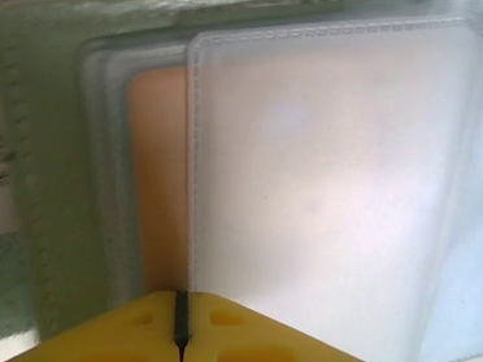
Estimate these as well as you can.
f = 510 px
Prompt: Which way, and how far, should the hand shift sideways to be centered on the beige credit card at x=156, y=173? (in metres) Tell me briefly.
Response: I'd say 0.004 meters left.

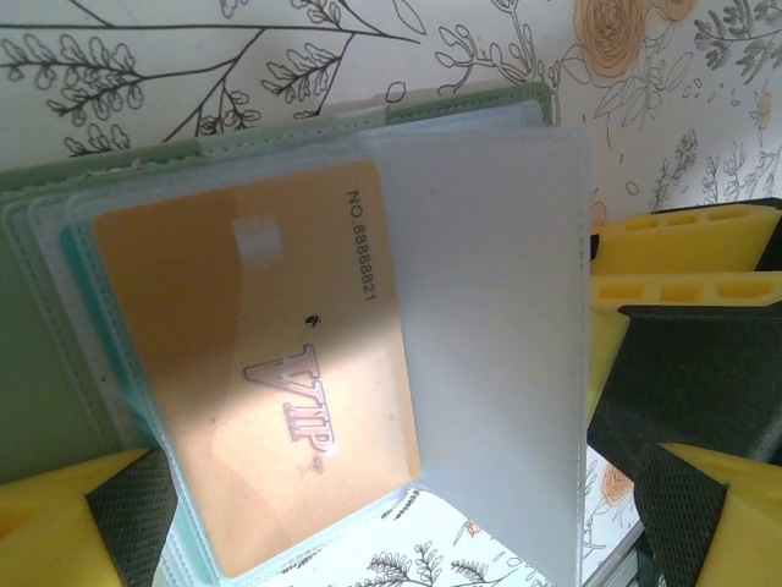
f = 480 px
Prompt: Which way, and how far, should the hand shift sideways to be centered on the frosted page at x=501, y=344? (in metres) Tell me briefly.
Response: I'd say 0.018 meters right.

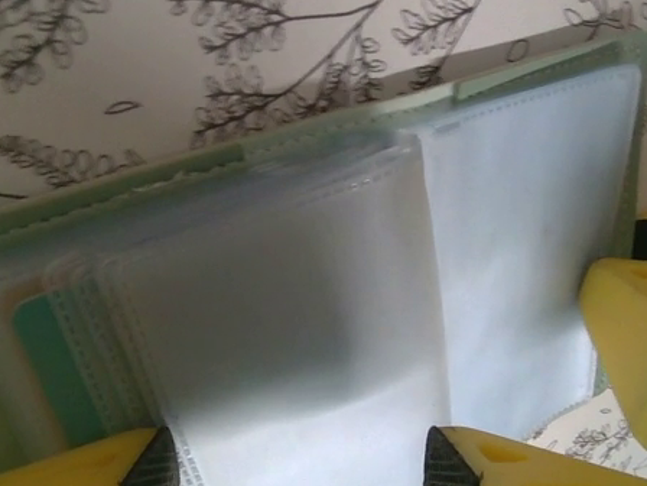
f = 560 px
Prompt: Which way, and how far, should the hand shift sideways to be centered on the teal card at x=55, y=365? (in metres) Tell me briefly.
Response: I'd say 0.039 meters left.

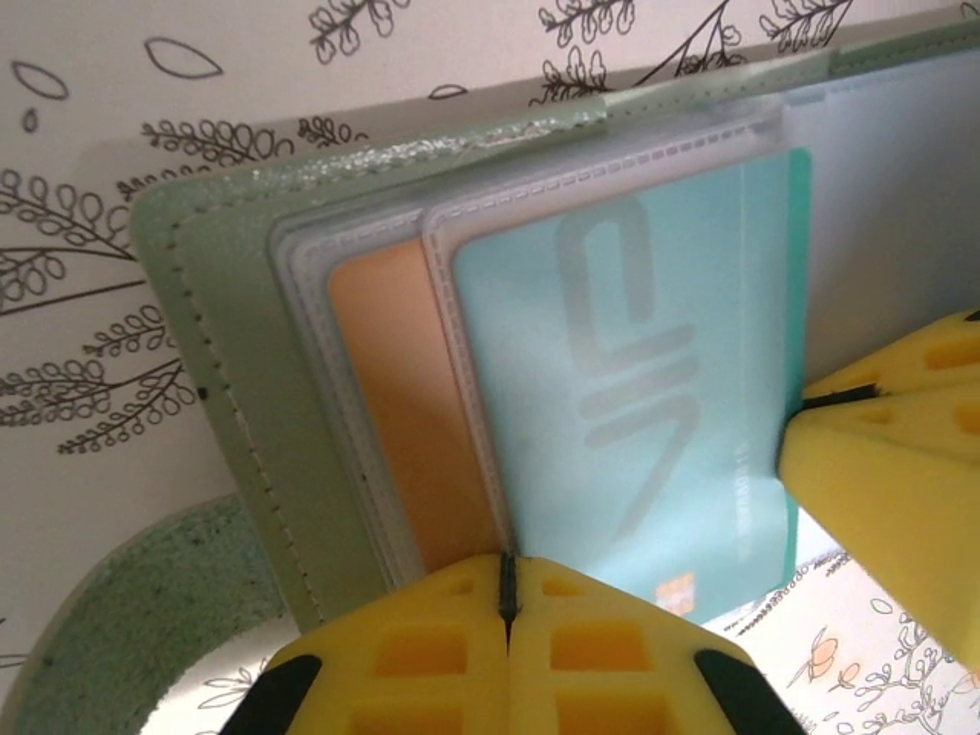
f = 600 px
Prompt: Which way, and how far, should the hand shift sideways to be centered on the beige-orange card at x=406, y=414? (in metres) Tell me briefly.
Response: I'd say 0.013 meters left.

